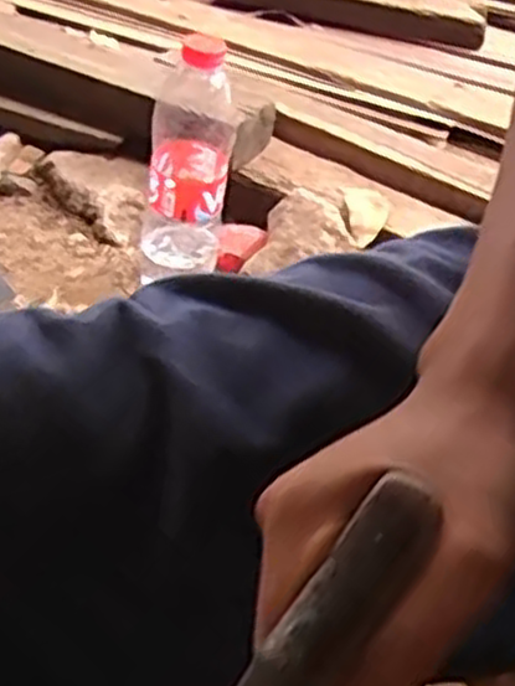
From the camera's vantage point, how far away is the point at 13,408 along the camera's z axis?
0.40 meters

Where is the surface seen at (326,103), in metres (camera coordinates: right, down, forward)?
(0.072, -0.247, 0.914)

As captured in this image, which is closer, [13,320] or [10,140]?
[13,320]

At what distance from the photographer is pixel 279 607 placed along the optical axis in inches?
10.31

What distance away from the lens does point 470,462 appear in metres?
0.27

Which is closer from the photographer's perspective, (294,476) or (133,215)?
(294,476)

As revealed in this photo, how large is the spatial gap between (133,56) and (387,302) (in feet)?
2.25

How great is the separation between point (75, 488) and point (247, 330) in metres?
0.10

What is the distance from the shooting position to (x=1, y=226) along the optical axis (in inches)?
32.28

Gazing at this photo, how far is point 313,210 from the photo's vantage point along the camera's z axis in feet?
2.48

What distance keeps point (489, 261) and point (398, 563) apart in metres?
0.13

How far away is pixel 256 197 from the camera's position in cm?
81.9

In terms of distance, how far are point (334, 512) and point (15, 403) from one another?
18.5 centimetres

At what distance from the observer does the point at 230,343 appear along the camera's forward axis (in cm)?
39.7

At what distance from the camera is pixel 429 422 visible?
0.937 feet

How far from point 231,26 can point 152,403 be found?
32.34 inches

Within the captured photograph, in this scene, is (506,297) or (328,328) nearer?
(506,297)

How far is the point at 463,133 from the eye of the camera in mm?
932

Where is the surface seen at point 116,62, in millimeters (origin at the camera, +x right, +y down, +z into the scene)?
(-156, -310, 971)

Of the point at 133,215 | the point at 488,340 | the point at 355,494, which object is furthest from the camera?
the point at 133,215

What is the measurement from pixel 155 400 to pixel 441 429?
0.15 metres

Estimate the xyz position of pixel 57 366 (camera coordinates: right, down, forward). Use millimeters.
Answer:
(-89, 10, 405)

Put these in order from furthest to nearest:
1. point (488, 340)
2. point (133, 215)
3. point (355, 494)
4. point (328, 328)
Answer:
1. point (133, 215)
2. point (328, 328)
3. point (488, 340)
4. point (355, 494)
